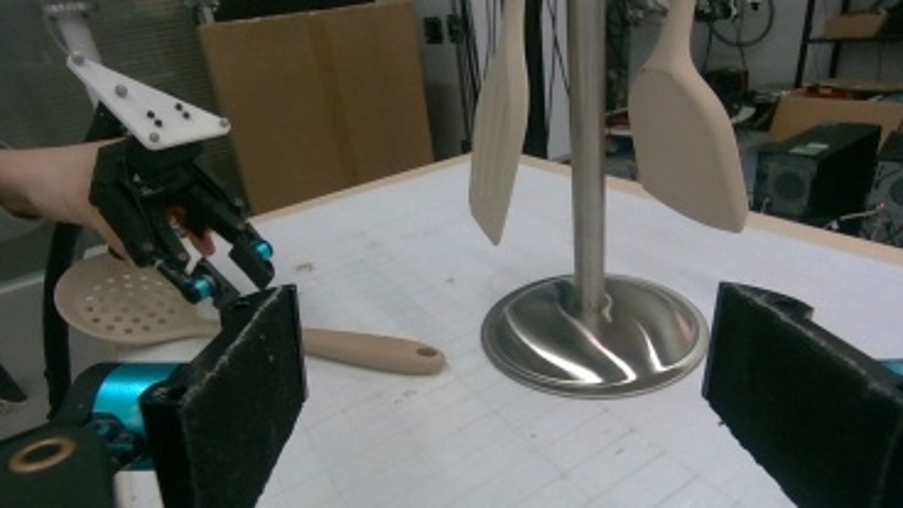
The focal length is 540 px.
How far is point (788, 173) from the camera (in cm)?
150.3
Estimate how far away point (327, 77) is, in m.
1.88
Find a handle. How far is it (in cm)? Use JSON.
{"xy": [381, 352], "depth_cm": 35.1}
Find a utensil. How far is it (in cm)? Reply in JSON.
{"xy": [685, 143], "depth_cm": 30.5}
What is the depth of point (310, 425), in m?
0.32
